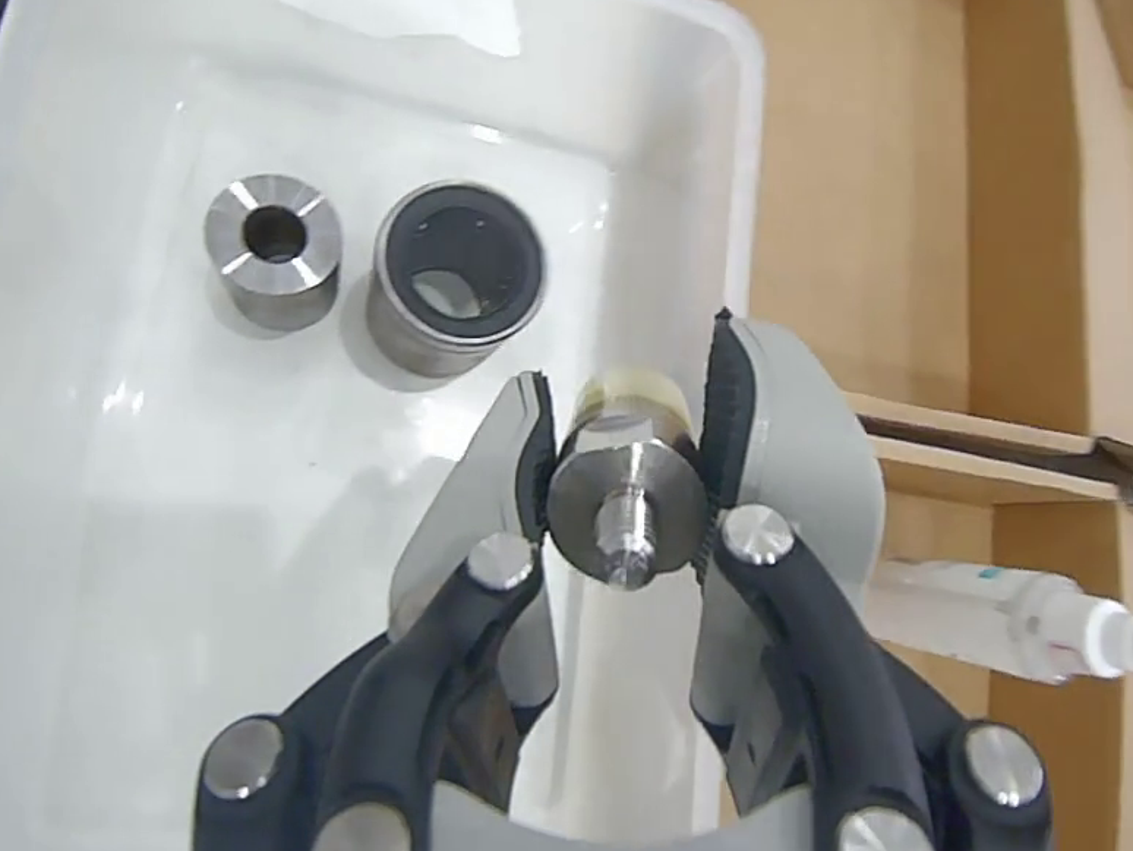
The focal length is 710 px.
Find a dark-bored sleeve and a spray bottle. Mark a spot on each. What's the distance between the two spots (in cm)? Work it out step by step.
Dark-bored sleeve: pixel (460, 277), depth ~ 24.5 cm
Spray bottle: pixel (1031, 630), depth ~ 24.8 cm
Difference in the image plane ~ 24.0 cm
Depth difference = 24.8 - 24.5 = 0.3 cm
Straight-line distance = sqrt(difference in the image plane**2 + depth difference**2) = sqrt(24.0**2 + 0.3**2) = 24.0 cm
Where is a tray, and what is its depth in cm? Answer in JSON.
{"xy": [738, 59], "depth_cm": 23.5}
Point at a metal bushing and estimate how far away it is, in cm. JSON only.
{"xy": [273, 249], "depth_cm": 22.2}
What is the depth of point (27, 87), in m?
0.152
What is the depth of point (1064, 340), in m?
0.344
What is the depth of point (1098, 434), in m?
0.328
